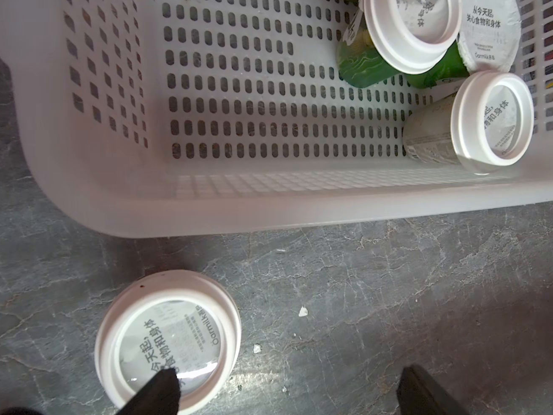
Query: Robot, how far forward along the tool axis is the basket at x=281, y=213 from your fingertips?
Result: Roughly 2.3 inches.
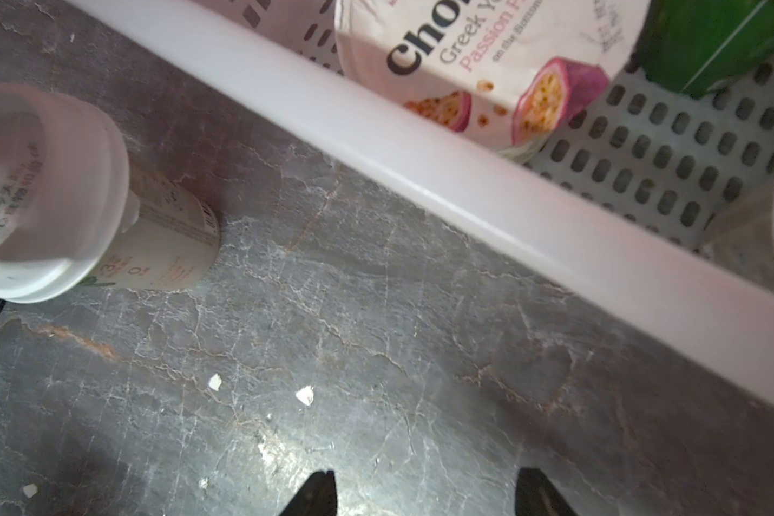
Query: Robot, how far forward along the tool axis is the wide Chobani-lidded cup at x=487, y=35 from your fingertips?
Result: Roughly 2.9 inches.
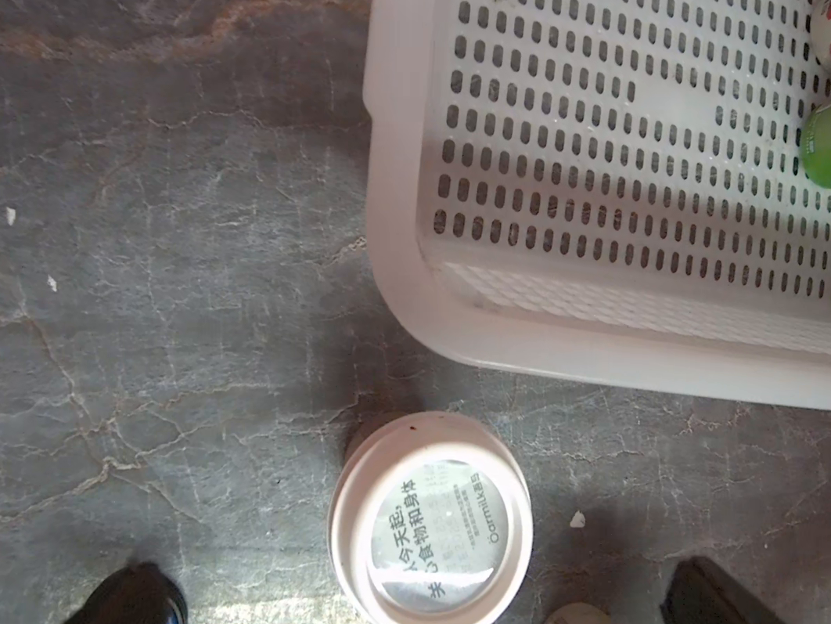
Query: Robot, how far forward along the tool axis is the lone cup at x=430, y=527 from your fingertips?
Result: Roughly 2.7 inches.
